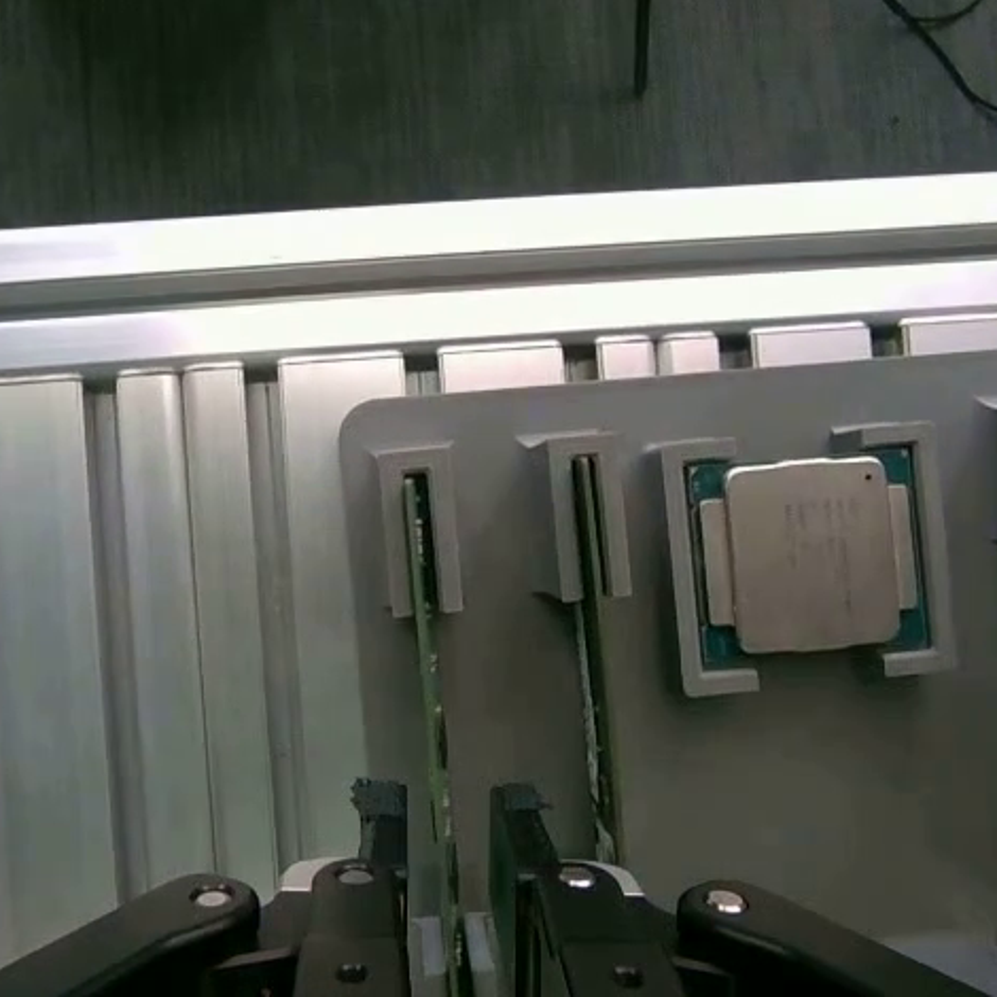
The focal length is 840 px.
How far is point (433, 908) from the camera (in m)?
0.19
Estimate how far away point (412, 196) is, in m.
1.06
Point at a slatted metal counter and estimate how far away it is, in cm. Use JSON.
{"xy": [28, 618], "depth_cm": 20.2}
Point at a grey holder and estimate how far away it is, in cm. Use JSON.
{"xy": [834, 830], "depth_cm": 20.0}
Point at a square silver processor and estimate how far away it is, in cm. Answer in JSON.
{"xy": [805, 552], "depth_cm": 18.8}
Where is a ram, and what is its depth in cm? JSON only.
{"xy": [427, 677], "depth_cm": 17.6}
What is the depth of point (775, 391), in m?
0.20
